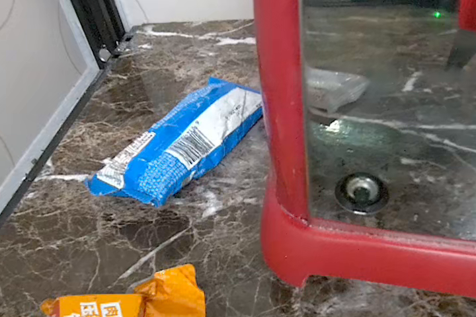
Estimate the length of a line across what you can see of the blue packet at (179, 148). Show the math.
Actual span ≈ 4.3 cm
Edges: (158, 122), (201, 175)
Apparent span = √((201 - 158)² + (175 - 122)²) = 68 px
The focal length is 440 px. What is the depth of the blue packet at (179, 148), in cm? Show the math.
Depth = focal length · actual span / apparent span = 440 · 4.3 / 68 = 27.8 cm
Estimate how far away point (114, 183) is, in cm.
26.1
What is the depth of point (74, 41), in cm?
44.1
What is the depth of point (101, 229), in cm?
26.0
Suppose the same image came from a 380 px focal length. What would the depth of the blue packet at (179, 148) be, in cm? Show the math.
Depth = focal length · actual span / apparent span = 380 · 4.3 / 68 = 24.0 cm
